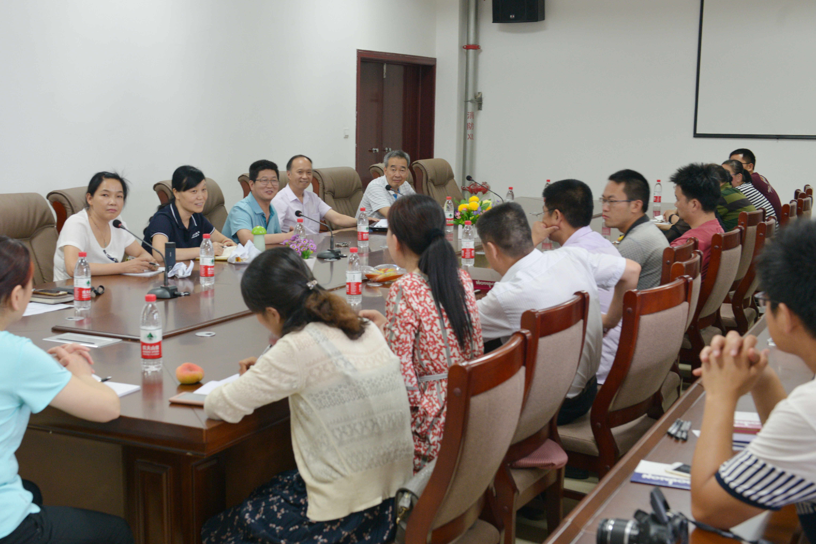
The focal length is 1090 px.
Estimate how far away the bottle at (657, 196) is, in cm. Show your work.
Edge pixels: (657, 179), (656, 218)
Actual size parallel to the image plane ≈ 34.5 cm
Size in the image = √((657 - 656)² + (218 - 179)²) = 39 px
Distance from the camera = focal length × actual size / size in the image = 1090 × 34.5 / 39 = 964.2 cm
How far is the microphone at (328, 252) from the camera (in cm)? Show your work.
Edge pixels: (295, 211), (341, 258)
Actual size parallel to the image plane ≈ 36.7 cm
Size in the image = √((341 - 295)² + (258 - 211)²) = 66 px
Distance from the camera = focal length × actual size / size in the image = 1090 × 36.7 / 66 = 606.1 cm
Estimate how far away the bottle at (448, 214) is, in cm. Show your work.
Edge pixels: (447, 195), (450, 227)
Actual size parallel to the image plane ≈ 22.3 cm
Size in the image = √((450 - 447)² + (227 - 195)²) = 32 px
Distance from the camera = focal length × actual size / size in the image = 1090 × 22.3 / 32 = 759.6 cm
